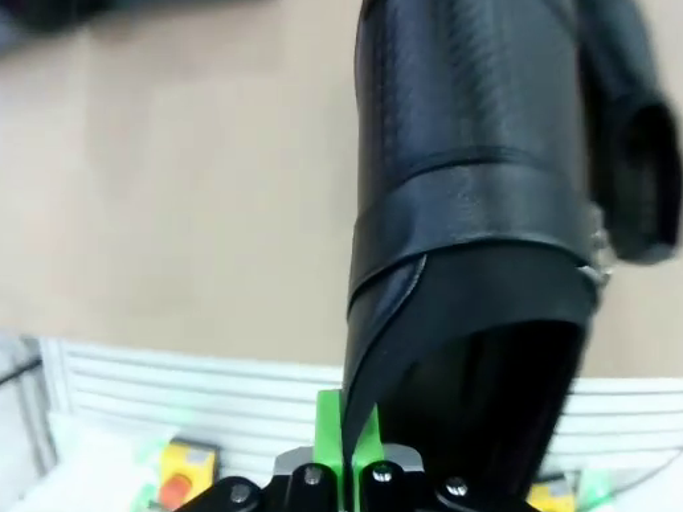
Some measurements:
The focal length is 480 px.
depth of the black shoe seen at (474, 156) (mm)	112
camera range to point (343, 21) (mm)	388
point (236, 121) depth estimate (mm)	417
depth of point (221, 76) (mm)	412
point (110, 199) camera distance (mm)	449
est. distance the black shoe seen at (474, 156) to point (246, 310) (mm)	362
